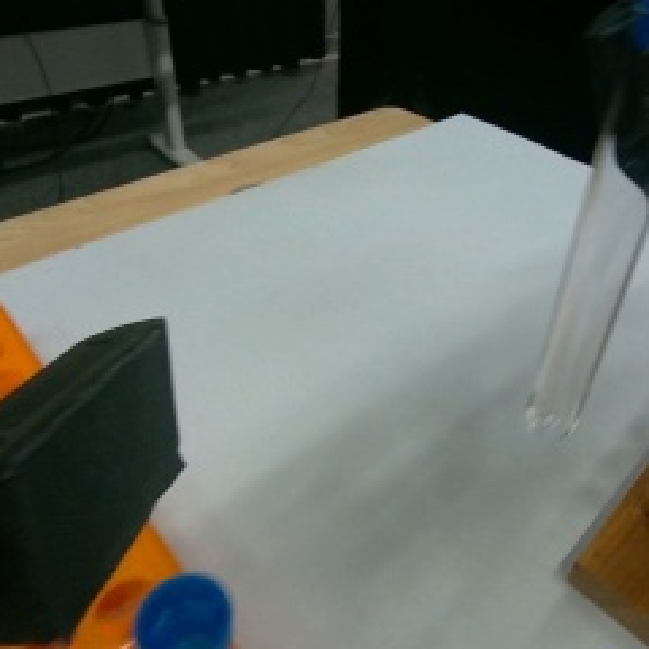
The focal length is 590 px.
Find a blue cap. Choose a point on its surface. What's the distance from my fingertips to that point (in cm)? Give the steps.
Where the fingertips would meet: pixel (440, 364), depth ≈ 11.4 cm
Blue cap: pixel (185, 612), depth ≈ 10.1 cm
Forward = object depth - fingertip depth = 10.1 - 11.4 = -1.3 cm
Right of the fingertips ≈ -4.5 cm
Down from the fingertips ≈ 4.2 cm
Straight-line distance = sqrt(forward^2 + right^2 + down^2) = sqrt((-1.3)^2 + (-4.5)^2 + 4.2^2) = 6.3 cm
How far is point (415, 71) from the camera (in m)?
1.359
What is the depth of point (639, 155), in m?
0.108
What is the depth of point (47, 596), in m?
0.063
